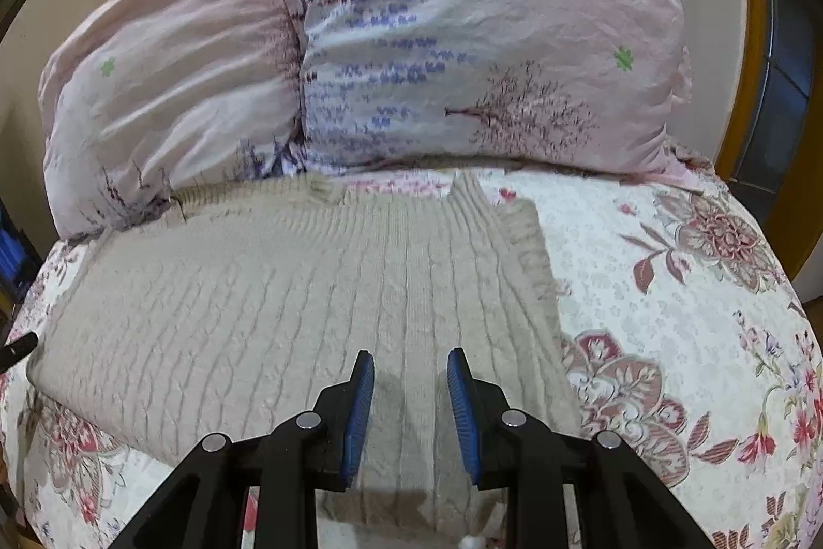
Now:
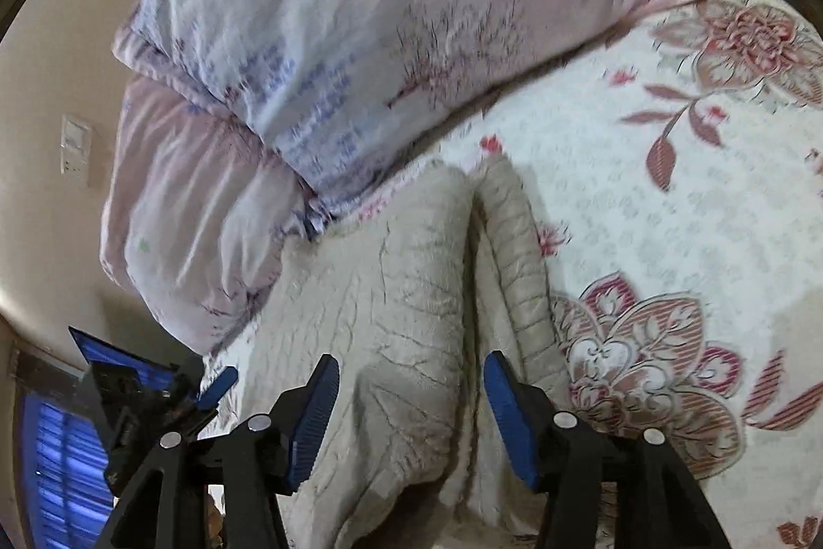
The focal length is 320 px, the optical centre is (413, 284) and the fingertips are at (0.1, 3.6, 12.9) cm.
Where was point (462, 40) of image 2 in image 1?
[542, 111]
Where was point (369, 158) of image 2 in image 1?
[390, 142]
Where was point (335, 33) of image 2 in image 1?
[469, 30]
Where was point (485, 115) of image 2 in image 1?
[508, 173]
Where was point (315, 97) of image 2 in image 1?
[401, 58]
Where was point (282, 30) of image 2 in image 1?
out of view
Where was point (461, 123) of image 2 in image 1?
[481, 167]
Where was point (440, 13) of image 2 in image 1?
[546, 83]
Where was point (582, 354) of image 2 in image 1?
[574, 382]
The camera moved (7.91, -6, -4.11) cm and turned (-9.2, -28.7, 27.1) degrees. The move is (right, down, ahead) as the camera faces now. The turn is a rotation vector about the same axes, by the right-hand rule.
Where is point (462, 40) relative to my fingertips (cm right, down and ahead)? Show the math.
In image 1: (542, 111)
Lens distortion: large, but it mostly cancels out here
Without the rotation = (542, 111) rotated by (9.2, 28.7, -27.1) degrees = (649, -158)
Shift in y = -158 - 40 = -198 px
Pixels from centre = -158 - 284 = -442 px
Depth = (focal length · move down - pixels from centre · move ahead) / shift = (320 · (-6) - (-442) · (-4.11)) / (-198) = (-1920 - 1816.62) / (-198) = -3736.62 / (-198) = 18.9 cm
Right of the camera ≈ 3.7 cm
Down from the camera ≈ -18.6 cm
Offset = (right, down, depth) - fingertips = (3.7, -18.6, 18.9) - (0.1, 3.6, 12.9) = (3.6, -22.2, 6.0) cm
Between the fingers? no
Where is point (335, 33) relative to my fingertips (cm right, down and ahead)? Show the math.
In image 1: (469, 30)
Lens distortion: too large to triangulate
Estimated depth ≈ 18.4 cm
Right of the camera ≈ -6.0 cm
Down from the camera ≈ -19.3 cm
Offset = (right, down, depth) - fingertips = (-6.0, -19.3, 18.4) - (0.1, 3.6, 12.9) = (-6.1, -22.9, 5.5) cm
Between the fingers? no
